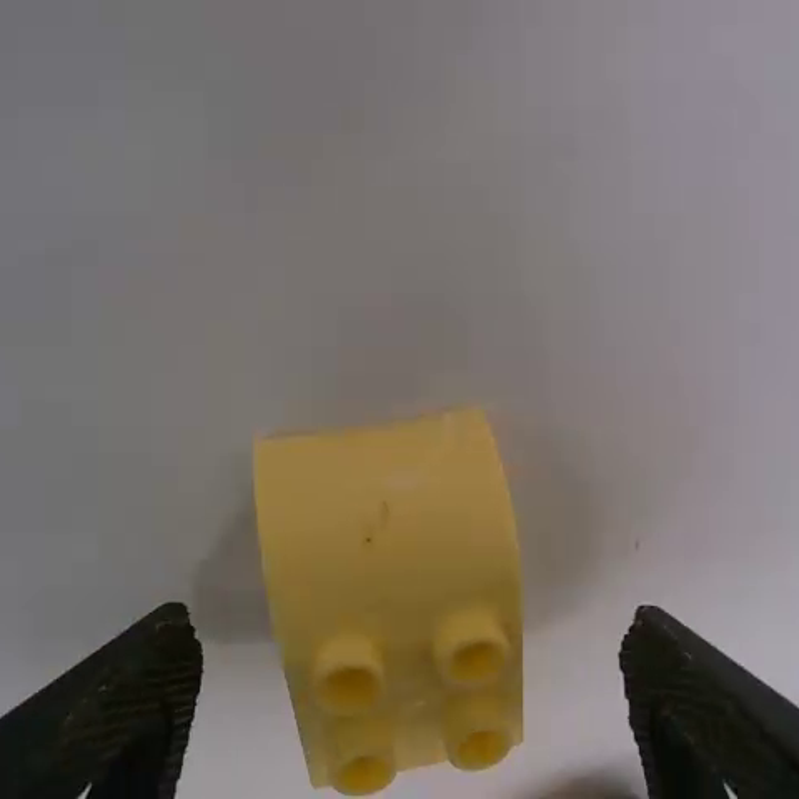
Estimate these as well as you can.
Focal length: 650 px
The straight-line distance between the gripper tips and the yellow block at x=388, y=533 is 1in.
